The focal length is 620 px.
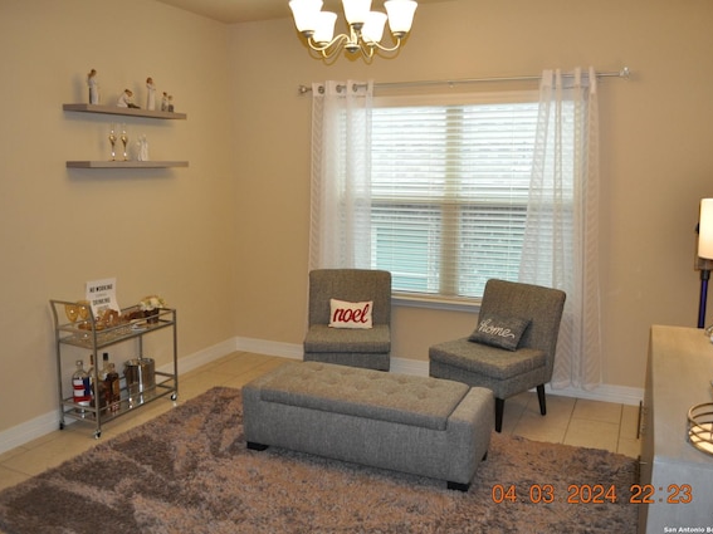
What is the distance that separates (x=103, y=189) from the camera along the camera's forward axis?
410cm

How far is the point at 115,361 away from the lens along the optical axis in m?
4.29

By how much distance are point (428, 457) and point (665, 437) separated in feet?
4.44

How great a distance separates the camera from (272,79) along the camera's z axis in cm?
509

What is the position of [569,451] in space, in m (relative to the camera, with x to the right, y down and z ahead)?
(1.19, 1.03, 3.47)

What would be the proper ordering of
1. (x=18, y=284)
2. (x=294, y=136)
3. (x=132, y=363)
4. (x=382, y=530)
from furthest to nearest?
(x=294, y=136) > (x=132, y=363) > (x=18, y=284) > (x=382, y=530)

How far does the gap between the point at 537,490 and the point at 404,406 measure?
2.52 ft

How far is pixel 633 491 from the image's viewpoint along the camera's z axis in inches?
115

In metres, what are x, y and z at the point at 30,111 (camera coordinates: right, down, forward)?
(-1.86, -0.89, 3.59)

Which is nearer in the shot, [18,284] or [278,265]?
[18,284]

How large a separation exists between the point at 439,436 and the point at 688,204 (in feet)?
7.63

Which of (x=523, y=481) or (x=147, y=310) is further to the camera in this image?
(x=147, y=310)

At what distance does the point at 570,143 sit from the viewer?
4.13m

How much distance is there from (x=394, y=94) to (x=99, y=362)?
280 cm

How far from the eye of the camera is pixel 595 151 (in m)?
4.07

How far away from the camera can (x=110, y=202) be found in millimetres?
4150

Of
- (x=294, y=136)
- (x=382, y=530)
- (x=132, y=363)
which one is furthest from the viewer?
(x=294, y=136)

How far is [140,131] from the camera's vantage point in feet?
14.3

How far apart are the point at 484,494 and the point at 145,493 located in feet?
5.38

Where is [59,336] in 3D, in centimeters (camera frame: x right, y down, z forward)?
(-182, 42, 386)

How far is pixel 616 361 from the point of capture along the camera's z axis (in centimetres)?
428

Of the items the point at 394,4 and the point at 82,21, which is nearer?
the point at 394,4

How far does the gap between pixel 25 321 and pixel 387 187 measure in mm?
2627
